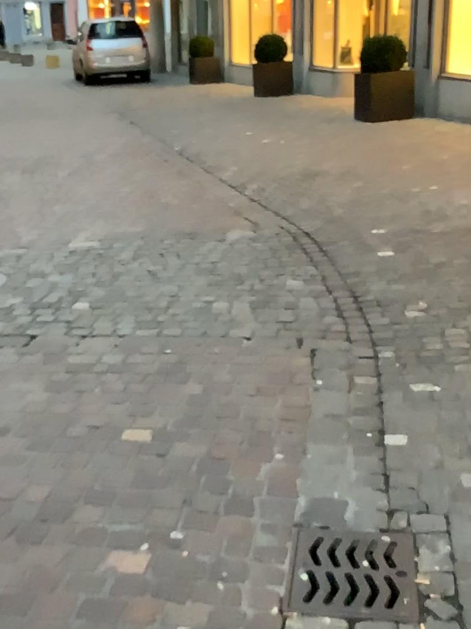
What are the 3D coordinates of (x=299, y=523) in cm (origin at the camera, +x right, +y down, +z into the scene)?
(18, 59, 259)

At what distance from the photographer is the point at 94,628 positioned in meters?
2.09

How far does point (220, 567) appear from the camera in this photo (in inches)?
92.6

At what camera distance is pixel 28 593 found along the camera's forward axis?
2.22m

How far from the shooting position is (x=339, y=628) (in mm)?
2115

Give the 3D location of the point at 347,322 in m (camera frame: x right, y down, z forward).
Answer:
(0.52, 0.04, 4.31)

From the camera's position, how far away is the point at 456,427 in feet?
10.4

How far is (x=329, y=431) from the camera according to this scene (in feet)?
10.4

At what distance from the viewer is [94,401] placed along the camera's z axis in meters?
3.40

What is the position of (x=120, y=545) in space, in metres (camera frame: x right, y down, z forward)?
(-0.31, 0.62, 2.45)

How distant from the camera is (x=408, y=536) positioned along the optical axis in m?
2.51

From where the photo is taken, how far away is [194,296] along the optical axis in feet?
15.6
